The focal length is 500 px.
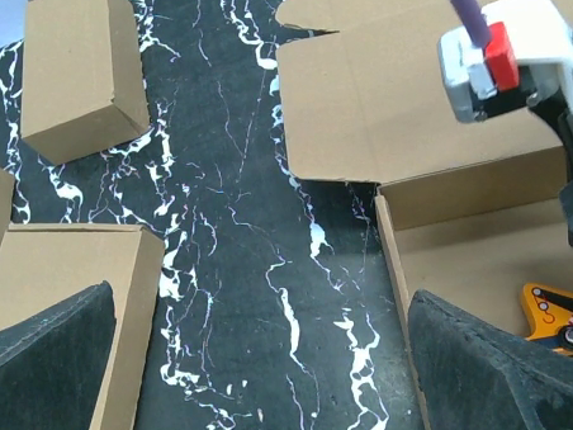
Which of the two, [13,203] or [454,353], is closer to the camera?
[454,353]

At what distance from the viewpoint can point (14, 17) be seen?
0.569m

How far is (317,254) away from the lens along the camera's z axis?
375 millimetres

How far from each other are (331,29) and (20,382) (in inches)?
15.75

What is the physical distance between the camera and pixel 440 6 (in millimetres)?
411

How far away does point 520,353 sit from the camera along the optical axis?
0.094 metres

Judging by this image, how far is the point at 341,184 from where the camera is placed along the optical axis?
396 millimetres

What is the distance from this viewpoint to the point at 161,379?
1.173ft

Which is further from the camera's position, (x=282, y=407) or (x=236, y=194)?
(x=236, y=194)

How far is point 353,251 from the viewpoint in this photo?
0.370 meters

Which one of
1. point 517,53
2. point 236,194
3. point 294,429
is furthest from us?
point 236,194

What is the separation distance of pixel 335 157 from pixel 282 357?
0.468 ft

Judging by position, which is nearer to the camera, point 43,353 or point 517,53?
point 43,353

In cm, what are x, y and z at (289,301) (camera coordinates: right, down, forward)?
(0.2, 6.3, 36.3)

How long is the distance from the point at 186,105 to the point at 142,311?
0.201m

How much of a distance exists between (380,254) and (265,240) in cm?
8.9

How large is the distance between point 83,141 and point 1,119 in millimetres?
140

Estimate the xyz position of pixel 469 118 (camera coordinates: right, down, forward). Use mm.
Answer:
(73, -38, 204)

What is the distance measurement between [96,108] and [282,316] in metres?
0.236

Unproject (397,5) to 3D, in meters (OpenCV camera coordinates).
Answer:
(0.093, -0.175, 0.427)

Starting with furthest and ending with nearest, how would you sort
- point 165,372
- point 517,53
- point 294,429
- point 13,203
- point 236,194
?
point 13,203
point 236,194
point 165,372
point 294,429
point 517,53

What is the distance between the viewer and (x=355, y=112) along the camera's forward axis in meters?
0.358

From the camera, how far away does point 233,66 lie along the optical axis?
18.70 inches
